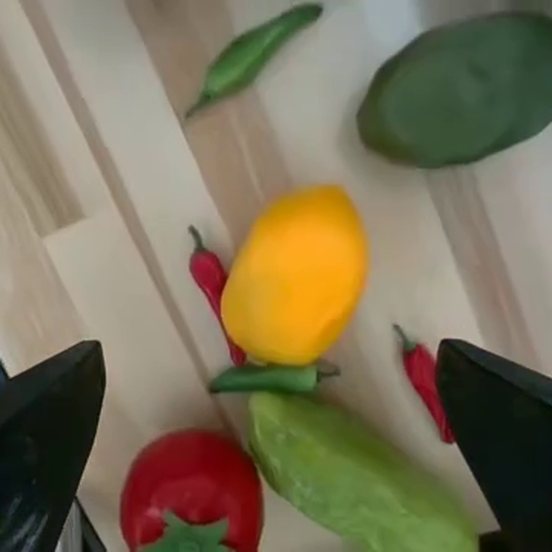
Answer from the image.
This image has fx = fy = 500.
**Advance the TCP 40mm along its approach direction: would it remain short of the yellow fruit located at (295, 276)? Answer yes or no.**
Yes

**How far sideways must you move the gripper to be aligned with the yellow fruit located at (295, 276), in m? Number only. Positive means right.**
0.015

